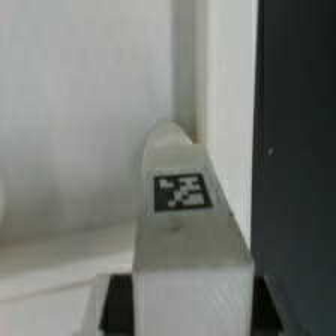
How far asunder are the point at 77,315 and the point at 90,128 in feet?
0.201

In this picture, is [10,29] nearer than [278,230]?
Yes

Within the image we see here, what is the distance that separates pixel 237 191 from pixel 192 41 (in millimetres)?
58

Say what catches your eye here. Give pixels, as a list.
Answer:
- leg [183,225]

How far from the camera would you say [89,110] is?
144 millimetres

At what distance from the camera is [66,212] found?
0.492 ft

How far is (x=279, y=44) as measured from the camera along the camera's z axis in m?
0.159

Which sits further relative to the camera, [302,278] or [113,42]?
[302,278]

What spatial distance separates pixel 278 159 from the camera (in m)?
0.170

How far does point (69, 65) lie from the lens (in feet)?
0.457

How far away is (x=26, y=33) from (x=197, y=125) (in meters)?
0.104

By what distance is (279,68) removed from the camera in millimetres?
162

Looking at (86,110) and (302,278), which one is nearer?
(86,110)

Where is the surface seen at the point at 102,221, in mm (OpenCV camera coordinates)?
(-44, 20, 154)

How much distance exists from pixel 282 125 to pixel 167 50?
0.286 feet

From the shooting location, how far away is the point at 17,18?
13.2 centimetres

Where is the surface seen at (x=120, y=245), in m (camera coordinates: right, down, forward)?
(-0.029, 0.026, 0.137)

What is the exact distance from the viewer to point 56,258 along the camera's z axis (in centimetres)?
13.3
